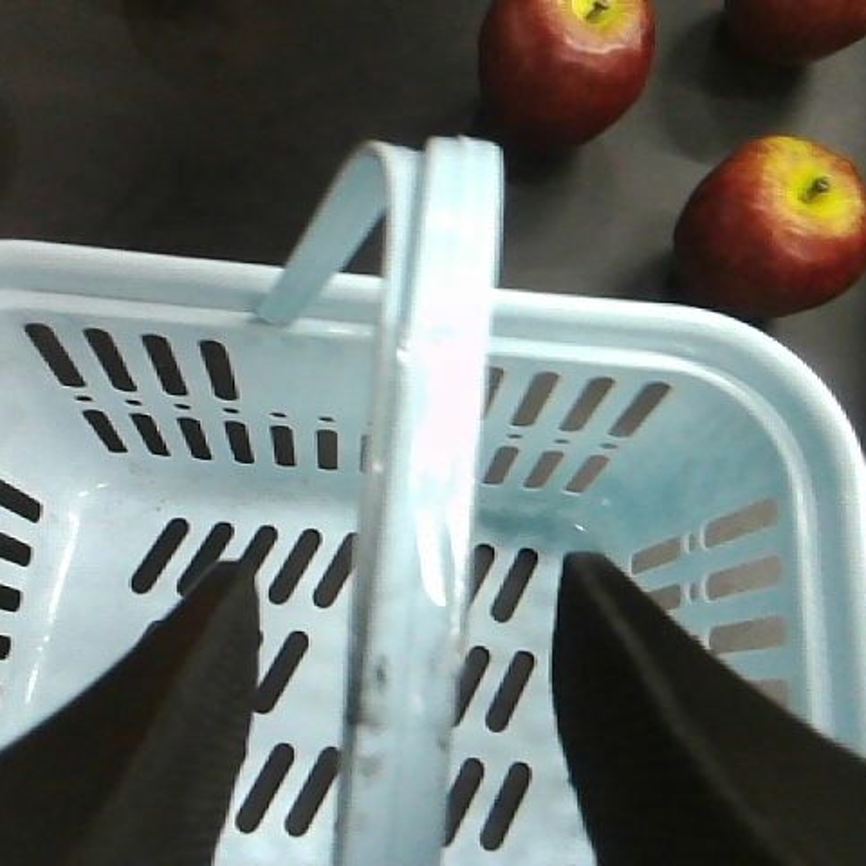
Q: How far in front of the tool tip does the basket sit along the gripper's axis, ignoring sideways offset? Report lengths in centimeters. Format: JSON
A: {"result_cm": 19.9}
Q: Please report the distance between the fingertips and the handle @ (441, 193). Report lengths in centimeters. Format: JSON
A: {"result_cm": 6.4}
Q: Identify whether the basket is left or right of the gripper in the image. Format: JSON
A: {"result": "left"}
